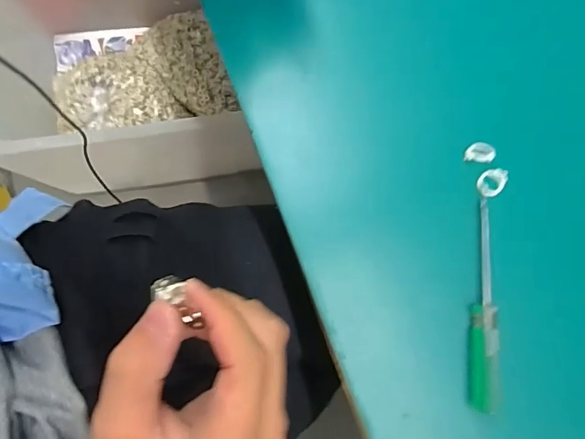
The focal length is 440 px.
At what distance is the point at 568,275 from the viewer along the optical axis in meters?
0.371

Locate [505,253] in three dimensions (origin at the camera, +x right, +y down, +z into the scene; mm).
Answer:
(186, 29, 387)

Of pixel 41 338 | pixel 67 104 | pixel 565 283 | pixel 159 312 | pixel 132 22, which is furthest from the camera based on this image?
pixel 132 22

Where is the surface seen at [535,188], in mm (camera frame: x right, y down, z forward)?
(207, -26, 376)

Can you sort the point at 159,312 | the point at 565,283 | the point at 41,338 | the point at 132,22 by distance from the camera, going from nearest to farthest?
the point at 159,312 → the point at 41,338 → the point at 565,283 → the point at 132,22

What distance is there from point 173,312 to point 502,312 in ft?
0.996

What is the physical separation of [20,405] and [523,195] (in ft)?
1.384

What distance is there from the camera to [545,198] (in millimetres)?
375

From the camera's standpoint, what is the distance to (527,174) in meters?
0.376

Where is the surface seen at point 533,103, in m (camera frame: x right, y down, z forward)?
(0.192, -0.093, 0.354)

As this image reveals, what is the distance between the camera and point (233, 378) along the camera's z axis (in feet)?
0.568

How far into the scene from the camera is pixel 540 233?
0.380 m

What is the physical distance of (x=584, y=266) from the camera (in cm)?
36.8

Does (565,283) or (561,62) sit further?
(565,283)

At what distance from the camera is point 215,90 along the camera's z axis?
0.954 m

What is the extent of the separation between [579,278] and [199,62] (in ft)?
2.752

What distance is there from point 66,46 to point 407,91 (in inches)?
38.54

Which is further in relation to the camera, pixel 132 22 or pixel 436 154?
pixel 132 22

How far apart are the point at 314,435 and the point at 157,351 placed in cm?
95.3

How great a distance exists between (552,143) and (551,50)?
0.072 meters

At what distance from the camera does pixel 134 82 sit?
0.938 m

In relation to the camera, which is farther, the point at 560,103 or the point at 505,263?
the point at 505,263

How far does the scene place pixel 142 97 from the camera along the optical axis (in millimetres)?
933
